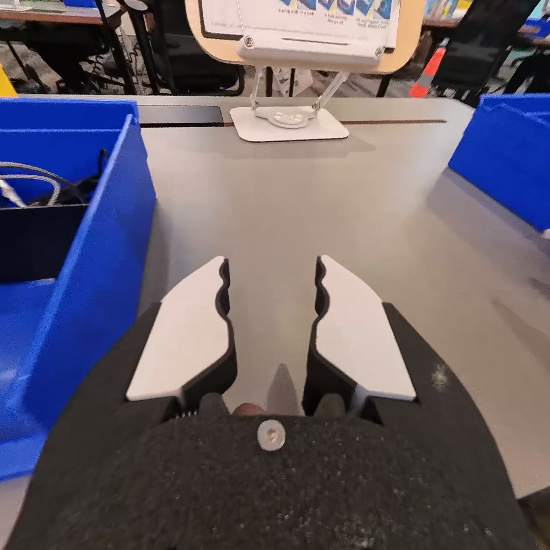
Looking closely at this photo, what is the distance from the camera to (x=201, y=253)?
0.252m

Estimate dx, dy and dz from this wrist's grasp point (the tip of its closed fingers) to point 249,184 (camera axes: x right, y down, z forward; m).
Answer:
(-0.037, -0.125, 0.197)

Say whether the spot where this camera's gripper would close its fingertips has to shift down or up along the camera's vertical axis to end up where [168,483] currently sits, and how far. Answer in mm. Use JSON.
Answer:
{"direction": "down", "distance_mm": 48}

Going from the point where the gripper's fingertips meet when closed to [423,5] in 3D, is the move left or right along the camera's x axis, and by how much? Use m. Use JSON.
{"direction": "right", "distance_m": 0.220}

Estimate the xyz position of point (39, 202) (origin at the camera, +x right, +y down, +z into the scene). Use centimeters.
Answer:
(-24.3, -7.5, 23.9)

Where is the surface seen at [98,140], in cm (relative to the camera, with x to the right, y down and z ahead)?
(-18.8, -14.3, 24.5)

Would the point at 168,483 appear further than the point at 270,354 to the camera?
No

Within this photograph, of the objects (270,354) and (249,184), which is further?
(249,184)

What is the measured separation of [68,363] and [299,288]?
0.580 feet

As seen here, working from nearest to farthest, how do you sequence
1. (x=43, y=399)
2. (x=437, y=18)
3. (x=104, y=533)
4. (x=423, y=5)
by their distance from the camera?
(x=104, y=533) < (x=43, y=399) < (x=423, y=5) < (x=437, y=18)

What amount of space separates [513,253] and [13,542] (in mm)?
429

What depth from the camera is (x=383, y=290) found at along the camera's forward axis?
23.9 centimetres

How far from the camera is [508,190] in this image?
0.343 metres

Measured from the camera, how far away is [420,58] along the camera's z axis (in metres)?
4.172

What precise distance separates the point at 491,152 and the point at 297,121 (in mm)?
333

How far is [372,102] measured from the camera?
2.010 feet

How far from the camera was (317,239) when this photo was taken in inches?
10.98

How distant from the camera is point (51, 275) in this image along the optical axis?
0.211 metres

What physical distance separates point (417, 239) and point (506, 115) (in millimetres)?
231

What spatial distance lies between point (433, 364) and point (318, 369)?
34 mm

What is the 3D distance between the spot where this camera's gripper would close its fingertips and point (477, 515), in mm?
121

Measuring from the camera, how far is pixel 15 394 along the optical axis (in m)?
0.076

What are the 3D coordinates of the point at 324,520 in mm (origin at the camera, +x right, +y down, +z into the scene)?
(8, 41, 38)

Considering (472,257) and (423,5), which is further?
(423,5)

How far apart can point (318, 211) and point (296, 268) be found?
0.351ft

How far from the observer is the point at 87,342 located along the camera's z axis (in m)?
0.118

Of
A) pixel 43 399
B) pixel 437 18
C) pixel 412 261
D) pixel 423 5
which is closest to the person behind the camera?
pixel 43 399
